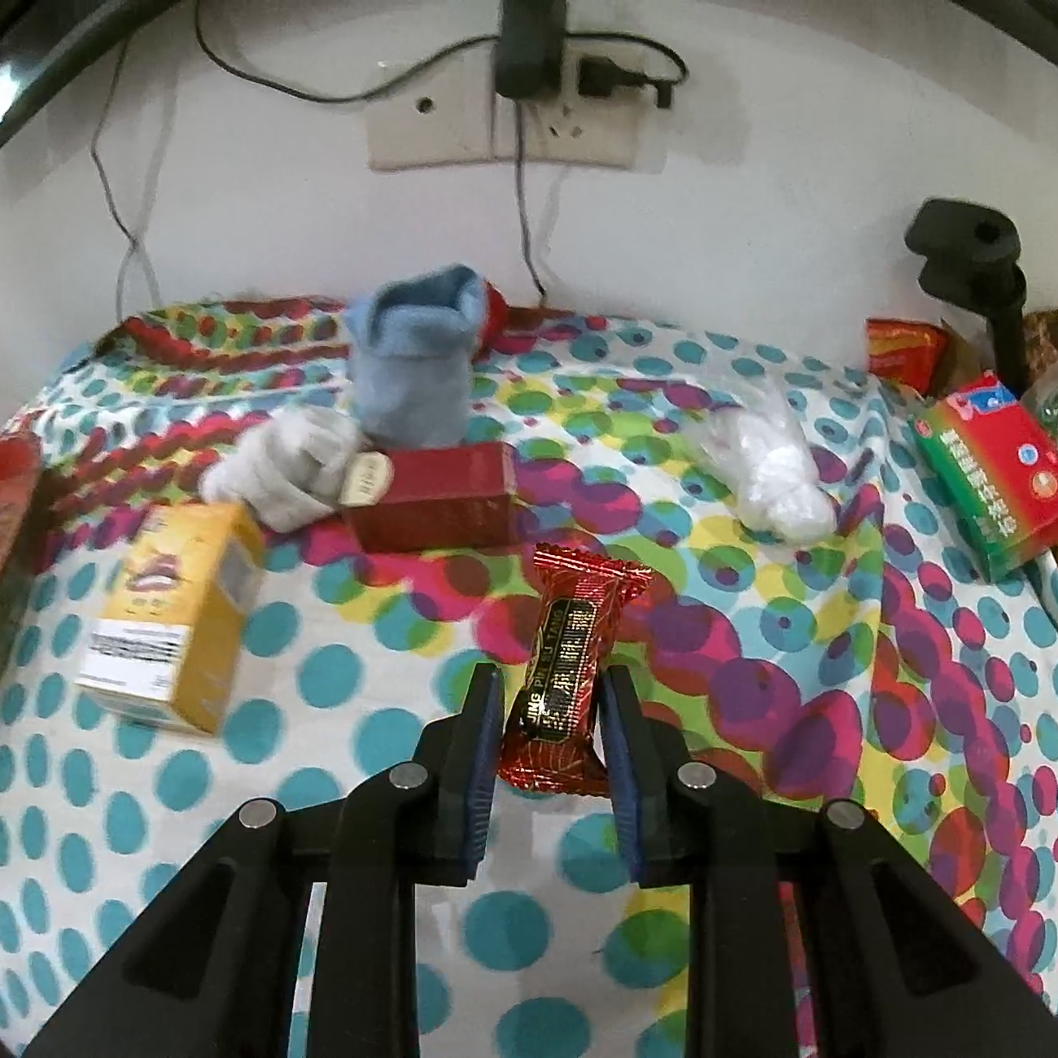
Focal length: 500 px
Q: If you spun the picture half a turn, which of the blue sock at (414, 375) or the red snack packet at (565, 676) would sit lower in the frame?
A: The blue sock
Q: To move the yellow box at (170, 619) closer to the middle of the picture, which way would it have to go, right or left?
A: Right
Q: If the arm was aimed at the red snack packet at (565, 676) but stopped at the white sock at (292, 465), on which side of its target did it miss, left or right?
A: Left
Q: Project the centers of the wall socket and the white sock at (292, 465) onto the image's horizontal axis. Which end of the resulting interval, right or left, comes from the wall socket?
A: Right
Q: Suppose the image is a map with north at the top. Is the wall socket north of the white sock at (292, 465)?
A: Yes
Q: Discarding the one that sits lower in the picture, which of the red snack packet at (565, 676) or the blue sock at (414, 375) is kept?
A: The blue sock
